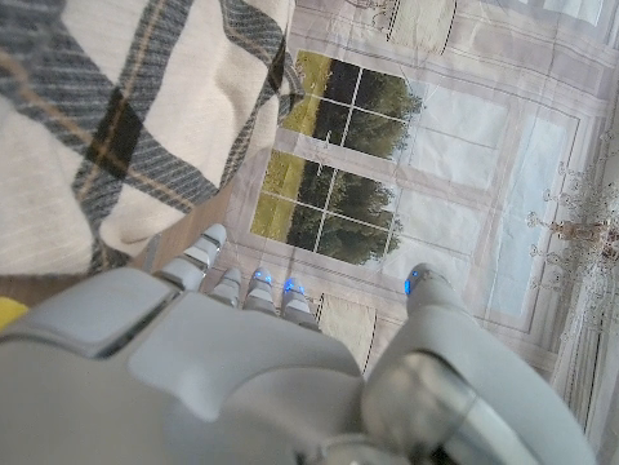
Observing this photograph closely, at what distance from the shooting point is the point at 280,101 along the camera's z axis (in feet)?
1.22

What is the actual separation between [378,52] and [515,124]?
28.7cm

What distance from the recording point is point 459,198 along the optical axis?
1.841ft

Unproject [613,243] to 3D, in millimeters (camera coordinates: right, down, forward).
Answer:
(584, 21, 594)

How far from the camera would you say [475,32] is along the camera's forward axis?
57.6 centimetres

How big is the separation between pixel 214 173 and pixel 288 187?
262 mm

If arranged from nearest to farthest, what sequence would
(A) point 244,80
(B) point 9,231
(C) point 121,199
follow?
1. (B) point 9,231
2. (C) point 121,199
3. (A) point 244,80

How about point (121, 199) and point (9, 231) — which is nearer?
point (9, 231)

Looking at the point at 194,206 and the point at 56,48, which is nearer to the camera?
the point at 56,48

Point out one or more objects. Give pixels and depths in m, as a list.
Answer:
- scarf (3, 131): 0.087 m

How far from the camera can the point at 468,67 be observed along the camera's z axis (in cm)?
57.2

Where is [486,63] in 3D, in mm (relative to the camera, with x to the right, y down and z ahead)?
(331, -292, 574)

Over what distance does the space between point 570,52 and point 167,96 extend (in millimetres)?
744

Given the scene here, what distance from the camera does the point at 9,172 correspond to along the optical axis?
0.318 ft

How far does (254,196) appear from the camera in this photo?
0.53m

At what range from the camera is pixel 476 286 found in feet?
1.83

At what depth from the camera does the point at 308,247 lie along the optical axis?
0.53 meters

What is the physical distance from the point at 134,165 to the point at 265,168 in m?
0.36
